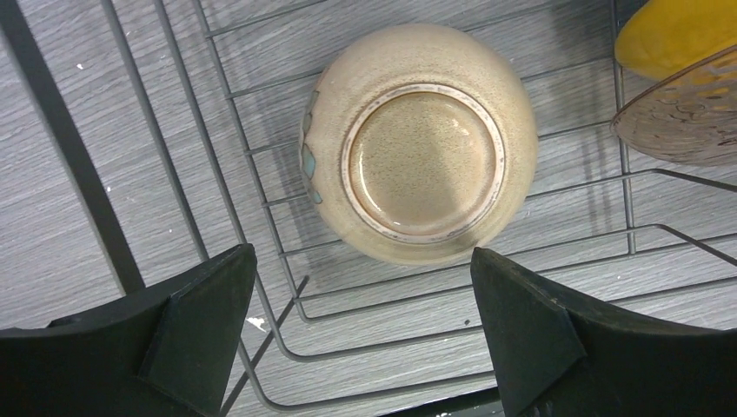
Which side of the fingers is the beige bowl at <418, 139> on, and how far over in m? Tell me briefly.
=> 0.021 m to the right, approximately.
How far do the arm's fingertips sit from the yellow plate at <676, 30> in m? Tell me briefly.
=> Around 0.133 m, I'd say.
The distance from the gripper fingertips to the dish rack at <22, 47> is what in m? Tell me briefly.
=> 0.124 m.
